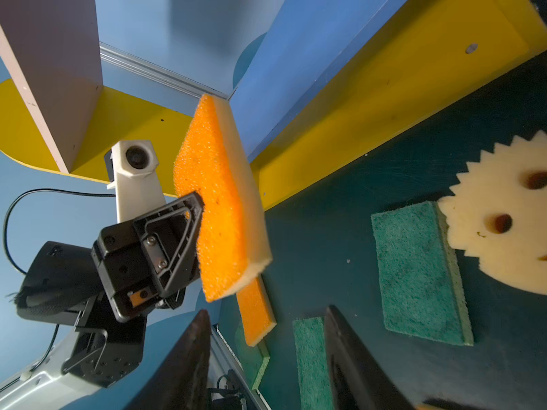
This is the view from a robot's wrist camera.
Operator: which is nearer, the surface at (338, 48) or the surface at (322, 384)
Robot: the surface at (338, 48)
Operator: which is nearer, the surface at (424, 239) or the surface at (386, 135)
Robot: the surface at (424, 239)
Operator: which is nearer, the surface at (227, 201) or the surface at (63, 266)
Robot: the surface at (227, 201)
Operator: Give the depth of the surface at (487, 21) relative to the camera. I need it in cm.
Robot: about 21.7 centimetres
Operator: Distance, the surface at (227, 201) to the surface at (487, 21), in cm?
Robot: about 29.7 centimetres
